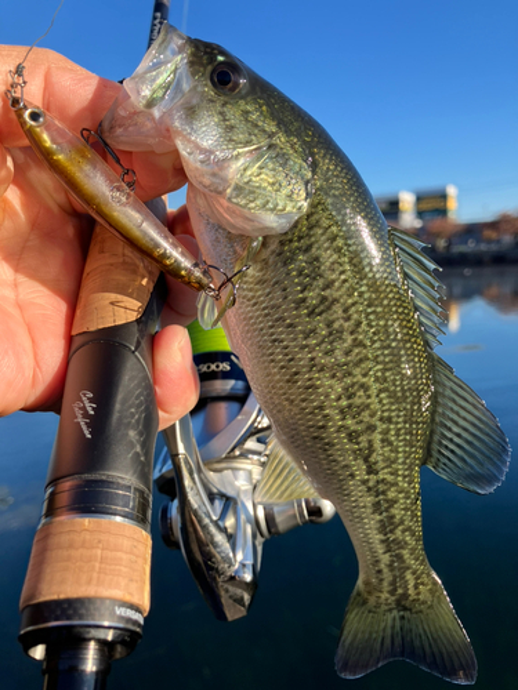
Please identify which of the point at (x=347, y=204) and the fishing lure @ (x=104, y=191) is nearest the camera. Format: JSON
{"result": "fishing lure @ (x=104, y=191)"}
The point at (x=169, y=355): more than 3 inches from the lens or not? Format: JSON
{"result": true}
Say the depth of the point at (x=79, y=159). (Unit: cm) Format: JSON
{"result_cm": 14.5}
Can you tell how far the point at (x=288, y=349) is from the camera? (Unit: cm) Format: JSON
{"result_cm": 17.5}
